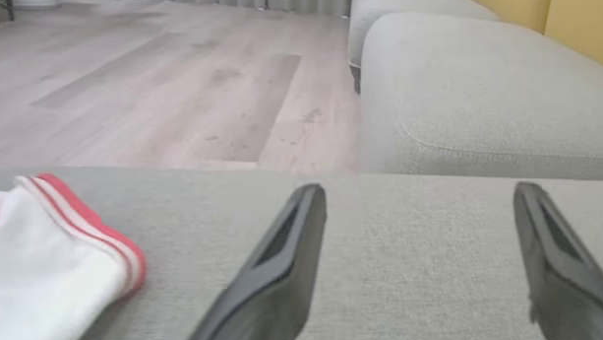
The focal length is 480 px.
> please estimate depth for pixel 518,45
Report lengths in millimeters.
Approx. 1033 millimeters.
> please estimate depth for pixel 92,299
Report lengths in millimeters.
Approx. 247 millimeters.
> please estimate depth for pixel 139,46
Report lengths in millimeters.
Approx. 2413 millimeters.
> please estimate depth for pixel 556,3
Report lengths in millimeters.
Approx. 1432 millimeters.
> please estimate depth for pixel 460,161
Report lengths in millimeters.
Approx. 583 millimeters.
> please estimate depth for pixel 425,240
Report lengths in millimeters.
Approx. 314 millimeters.
